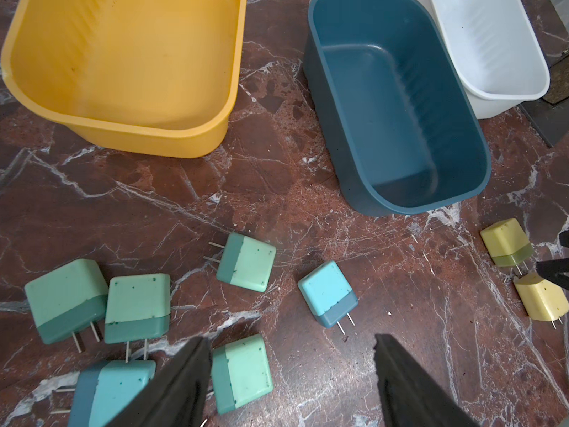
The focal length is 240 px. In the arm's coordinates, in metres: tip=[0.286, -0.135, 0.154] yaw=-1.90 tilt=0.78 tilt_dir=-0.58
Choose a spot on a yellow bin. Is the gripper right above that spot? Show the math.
Yellow bin: at (125, 70)
Where the gripper would land: (256, 311)
Error right in the image ≈ -0.143 m
Error up in the image ≈ 0.225 m
Image right, in the arm's axes = (cos(yaw), sin(yaw)) = (cos(-1.90), sin(-1.90)) = (-0.323, -0.946)
Image up, in the arm's axes = (-sin(yaw), cos(yaw)) = (0.946, -0.323)
Move = error right × image right + error up × image up = -0.143 × (-0.323, -0.946) + 0.225 × (0.946, -0.323) = (0.259, 0.063) m
Target = tip + move = (0.286, -0.135) + (0.259, 0.063) = (0.545, -0.072) m
Length of the move = √(0.259² + 0.063²) = 0.267 m
Lined up (within 0.02 m)? 0.267 ≥ 0.02, so no
